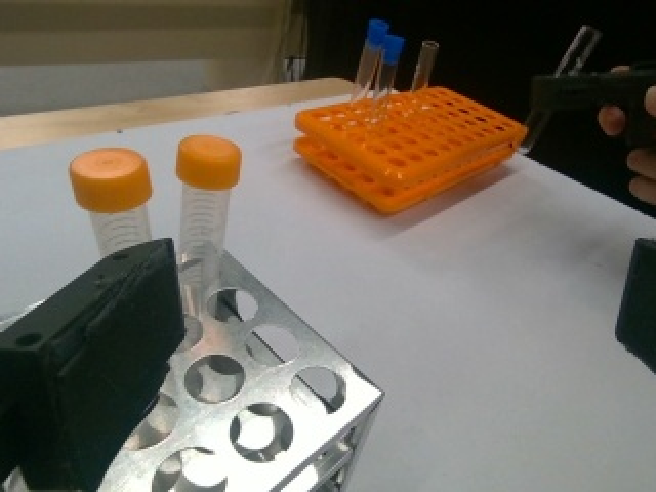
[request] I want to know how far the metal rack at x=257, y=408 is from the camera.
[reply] 14.3 cm
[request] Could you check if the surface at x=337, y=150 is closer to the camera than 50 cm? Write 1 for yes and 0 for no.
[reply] 1
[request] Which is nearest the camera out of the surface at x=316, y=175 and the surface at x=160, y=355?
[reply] the surface at x=160, y=355
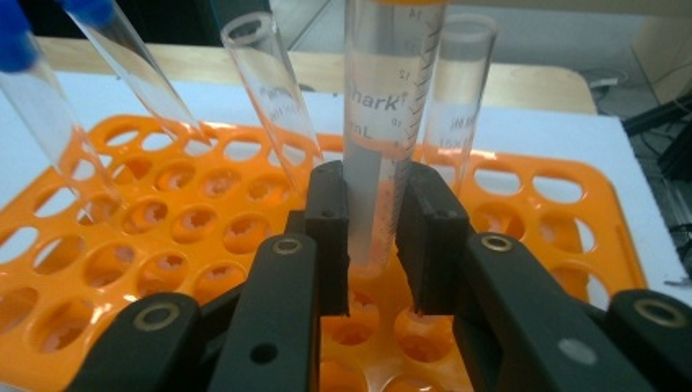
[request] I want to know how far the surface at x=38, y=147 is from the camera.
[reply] 25.6 cm
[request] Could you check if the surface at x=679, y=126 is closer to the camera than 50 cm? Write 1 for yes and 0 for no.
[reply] 0
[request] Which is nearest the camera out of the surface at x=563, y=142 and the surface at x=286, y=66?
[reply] the surface at x=286, y=66
